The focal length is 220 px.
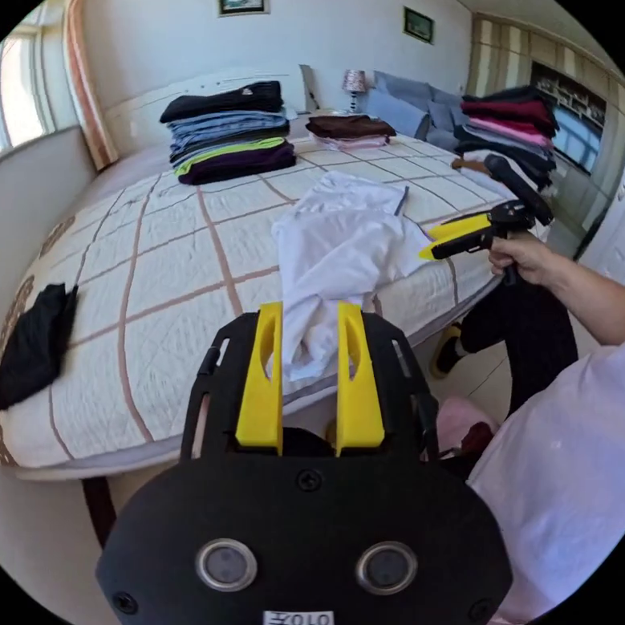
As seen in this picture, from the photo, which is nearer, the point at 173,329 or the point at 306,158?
the point at 173,329

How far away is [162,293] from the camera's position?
0.327 metres

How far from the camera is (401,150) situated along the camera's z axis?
82.3 centimetres

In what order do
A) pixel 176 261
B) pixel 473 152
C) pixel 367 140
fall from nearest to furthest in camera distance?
pixel 176 261 < pixel 473 152 < pixel 367 140

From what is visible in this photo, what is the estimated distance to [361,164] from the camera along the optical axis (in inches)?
26.30

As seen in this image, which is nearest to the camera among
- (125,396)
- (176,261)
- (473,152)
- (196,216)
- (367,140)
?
(125,396)

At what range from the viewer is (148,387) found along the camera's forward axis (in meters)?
0.251

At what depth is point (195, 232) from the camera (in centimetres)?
43.4

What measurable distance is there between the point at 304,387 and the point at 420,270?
0.902 feet

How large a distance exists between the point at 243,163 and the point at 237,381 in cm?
77.1

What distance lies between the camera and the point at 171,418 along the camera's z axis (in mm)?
255

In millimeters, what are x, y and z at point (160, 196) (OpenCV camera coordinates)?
(-503, -386, 583)

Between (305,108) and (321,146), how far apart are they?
5.263ft

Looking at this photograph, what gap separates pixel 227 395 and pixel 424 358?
974 mm

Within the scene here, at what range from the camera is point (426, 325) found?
0.391 meters

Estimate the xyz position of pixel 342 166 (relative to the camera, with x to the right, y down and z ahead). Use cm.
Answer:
(10.5, -48.7, 65.6)

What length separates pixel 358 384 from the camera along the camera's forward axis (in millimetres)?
79

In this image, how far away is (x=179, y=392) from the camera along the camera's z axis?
0.259 m

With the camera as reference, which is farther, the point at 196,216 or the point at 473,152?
the point at 473,152

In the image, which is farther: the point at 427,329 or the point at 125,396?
the point at 427,329

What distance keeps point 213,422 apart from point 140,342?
310 millimetres

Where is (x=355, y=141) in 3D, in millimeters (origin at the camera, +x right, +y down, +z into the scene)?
(185, -703, 760)

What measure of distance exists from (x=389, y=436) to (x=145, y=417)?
334mm
